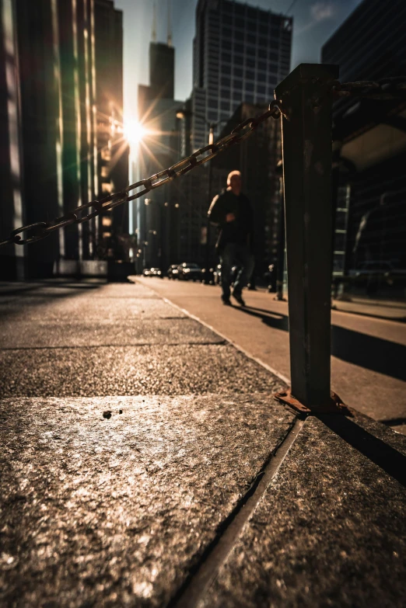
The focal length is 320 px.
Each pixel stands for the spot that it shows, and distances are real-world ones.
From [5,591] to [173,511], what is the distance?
0.94ft

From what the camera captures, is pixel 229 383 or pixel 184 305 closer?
pixel 229 383

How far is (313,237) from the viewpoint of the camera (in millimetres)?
1127

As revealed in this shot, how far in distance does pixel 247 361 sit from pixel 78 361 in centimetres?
99

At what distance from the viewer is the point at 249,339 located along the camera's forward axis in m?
2.86

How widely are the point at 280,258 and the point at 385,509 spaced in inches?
279

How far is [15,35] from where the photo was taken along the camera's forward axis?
42.0 ft

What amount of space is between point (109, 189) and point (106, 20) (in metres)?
32.3

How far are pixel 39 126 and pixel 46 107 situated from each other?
2.79 m

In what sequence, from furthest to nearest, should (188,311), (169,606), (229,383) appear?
(188,311) → (229,383) → (169,606)

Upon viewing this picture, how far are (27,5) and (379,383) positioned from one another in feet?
69.1

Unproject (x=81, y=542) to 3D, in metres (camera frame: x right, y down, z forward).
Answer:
(-0.21, 0.41, 0.56)

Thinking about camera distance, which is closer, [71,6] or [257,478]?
[257,478]

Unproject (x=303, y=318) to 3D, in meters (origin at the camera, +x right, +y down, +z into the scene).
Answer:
(0.36, 0.05, 1.15)

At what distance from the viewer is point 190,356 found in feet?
6.74

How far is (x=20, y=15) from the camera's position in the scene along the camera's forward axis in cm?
1350

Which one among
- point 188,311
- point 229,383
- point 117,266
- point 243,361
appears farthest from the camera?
point 117,266

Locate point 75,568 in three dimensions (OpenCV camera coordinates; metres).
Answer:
(-0.20, 0.42, 0.51)

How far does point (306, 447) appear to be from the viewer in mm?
887

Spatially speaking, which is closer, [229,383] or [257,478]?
[257,478]

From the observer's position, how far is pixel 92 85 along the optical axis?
34.5 metres

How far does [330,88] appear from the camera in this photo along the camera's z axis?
42.8 inches

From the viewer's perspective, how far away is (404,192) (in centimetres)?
1000
